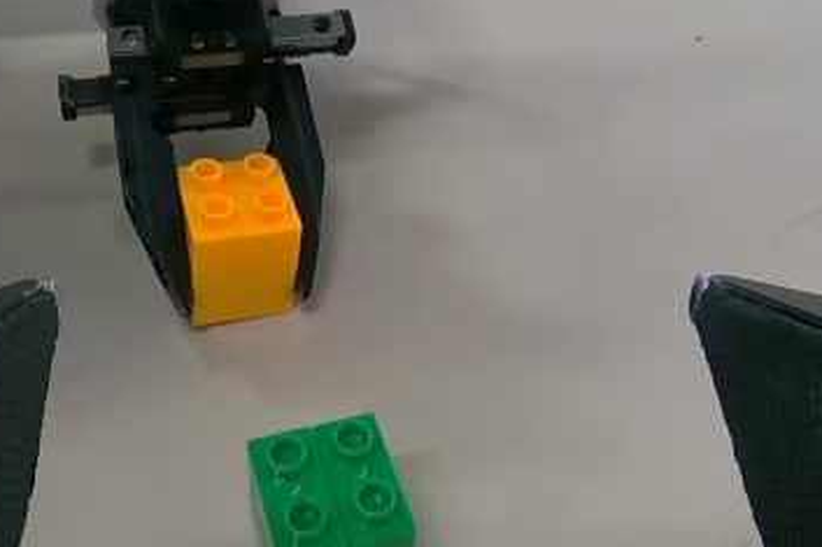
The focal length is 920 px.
The estimated width of the orange-yellow studded plastic cube is 3.0 cm.
The overall length of the orange-yellow studded plastic cube works out to 4.6 cm.
